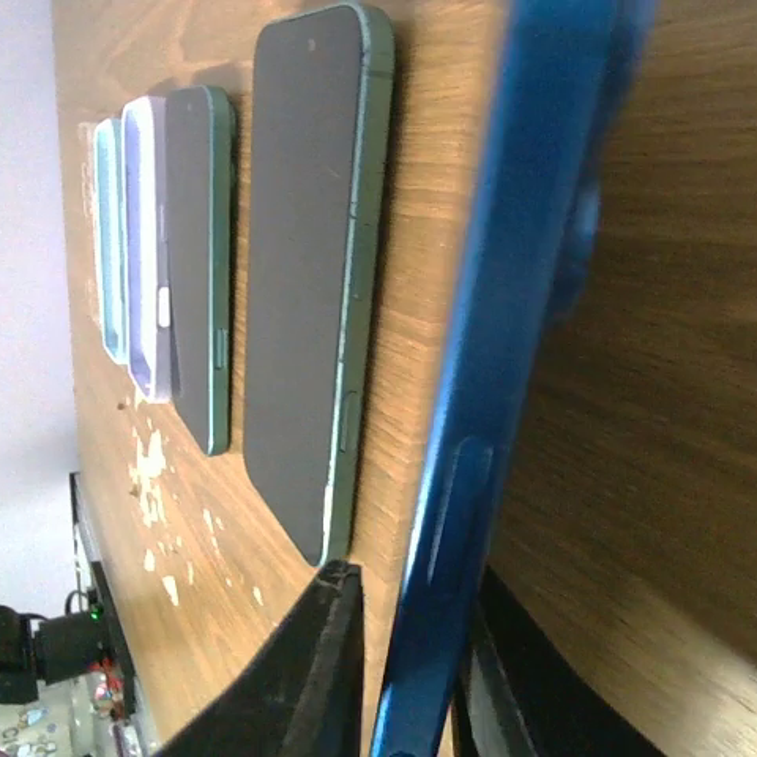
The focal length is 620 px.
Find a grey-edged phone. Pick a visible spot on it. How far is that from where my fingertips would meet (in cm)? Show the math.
Where the fingertips would meet: at (407, 593), depth ≈ 9.6 cm
Grey-edged phone: at (197, 111), depth ≈ 22.5 cm
Ahead = object depth − fingertip depth = 22.5 − 9.6 = 12.9 cm
Right of the fingertips ≈ -7.6 cm
Down from the fingertips ≈ -13.2 cm
Distance = √(ahead² + right² + down²) = √(12.9² + (-7.6)² + (-13.2)²) = 20.0 cm
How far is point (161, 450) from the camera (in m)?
0.374
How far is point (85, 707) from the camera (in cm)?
88.5
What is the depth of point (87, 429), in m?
0.695
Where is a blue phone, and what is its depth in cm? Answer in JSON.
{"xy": [568, 55], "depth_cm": 6.0}
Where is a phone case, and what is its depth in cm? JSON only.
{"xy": [155, 366], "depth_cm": 30.8}
